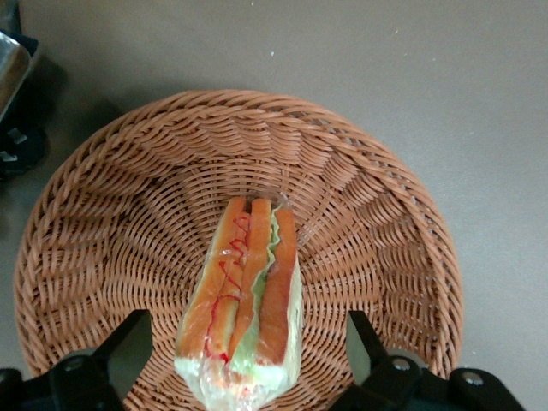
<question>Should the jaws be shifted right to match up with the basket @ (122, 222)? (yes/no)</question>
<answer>No</answer>
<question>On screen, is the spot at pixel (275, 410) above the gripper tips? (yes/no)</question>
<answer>No</answer>
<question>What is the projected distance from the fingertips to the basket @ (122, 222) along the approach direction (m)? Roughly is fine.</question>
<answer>0.09</answer>
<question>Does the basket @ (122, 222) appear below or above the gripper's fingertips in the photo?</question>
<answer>Above</answer>
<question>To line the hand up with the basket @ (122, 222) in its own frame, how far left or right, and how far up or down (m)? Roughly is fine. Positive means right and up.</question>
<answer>-0.10, 0.03</answer>
